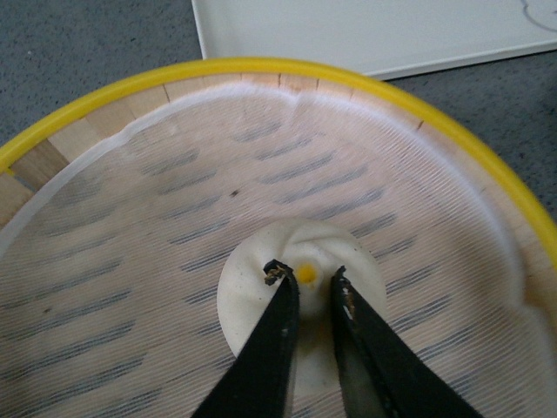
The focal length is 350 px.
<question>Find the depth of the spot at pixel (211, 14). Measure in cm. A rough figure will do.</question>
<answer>27</answer>
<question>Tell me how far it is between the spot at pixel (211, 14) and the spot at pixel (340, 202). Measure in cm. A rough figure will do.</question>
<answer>20</answer>
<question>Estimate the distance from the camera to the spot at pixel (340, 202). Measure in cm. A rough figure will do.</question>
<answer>16</answer>
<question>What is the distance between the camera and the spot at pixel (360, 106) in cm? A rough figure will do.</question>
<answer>15</answer>
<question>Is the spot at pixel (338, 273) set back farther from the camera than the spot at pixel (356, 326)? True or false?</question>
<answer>true</answer>
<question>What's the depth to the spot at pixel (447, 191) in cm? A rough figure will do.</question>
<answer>15</answer>
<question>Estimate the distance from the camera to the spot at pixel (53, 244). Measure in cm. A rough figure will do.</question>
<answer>15</answer>
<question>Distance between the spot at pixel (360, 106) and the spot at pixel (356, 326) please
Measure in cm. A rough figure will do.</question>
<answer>11</answer>
